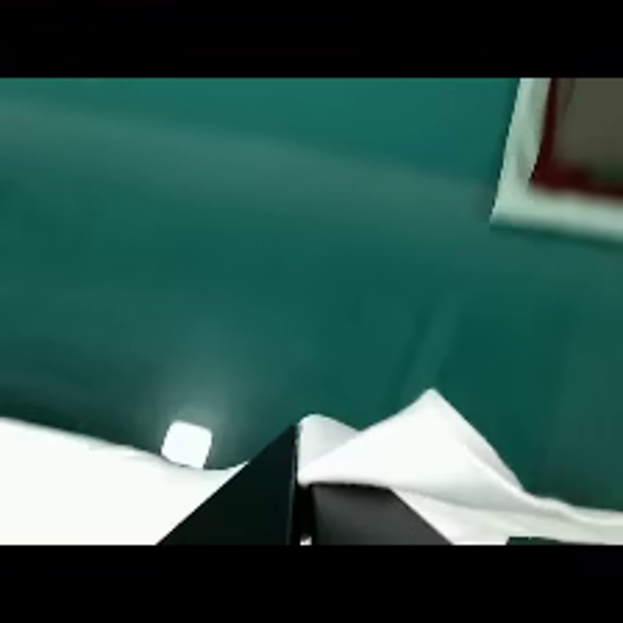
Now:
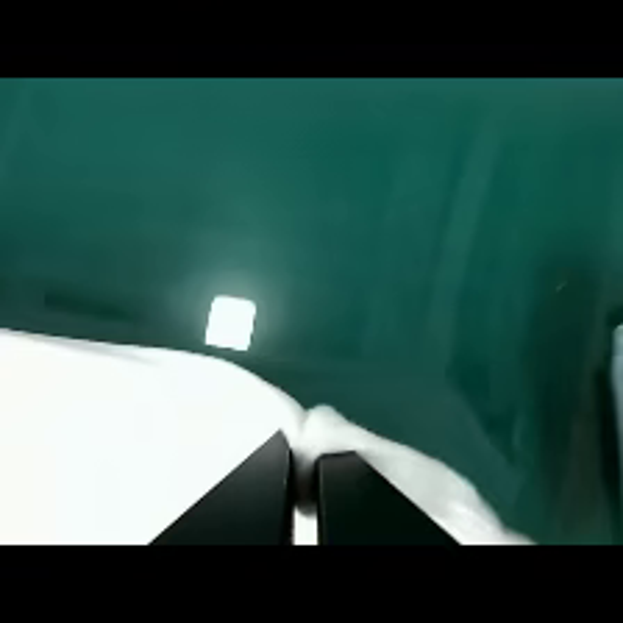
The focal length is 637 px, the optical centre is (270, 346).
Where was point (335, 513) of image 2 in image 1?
on the gripper
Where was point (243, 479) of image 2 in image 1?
on the gripper
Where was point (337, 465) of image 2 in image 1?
on the gripper
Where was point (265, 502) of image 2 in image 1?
on the gripper
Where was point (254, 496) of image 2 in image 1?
on the gripper
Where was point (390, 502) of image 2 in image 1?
on the gripper
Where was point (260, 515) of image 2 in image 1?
on the gripper
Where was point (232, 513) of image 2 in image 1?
on the gripper
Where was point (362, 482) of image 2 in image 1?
on the gripper
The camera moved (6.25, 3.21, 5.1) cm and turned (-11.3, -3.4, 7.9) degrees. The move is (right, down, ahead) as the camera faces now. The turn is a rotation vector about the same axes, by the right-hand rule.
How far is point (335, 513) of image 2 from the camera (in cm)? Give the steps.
Same point in image 1: it moves with the camera, so can't triangulate
Depth ≈ 11.6 cm
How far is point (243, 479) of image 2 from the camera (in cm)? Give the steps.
Same point in image 1: it moves with the camera, so can't triangulate
Depth ≈ 13.0 cm
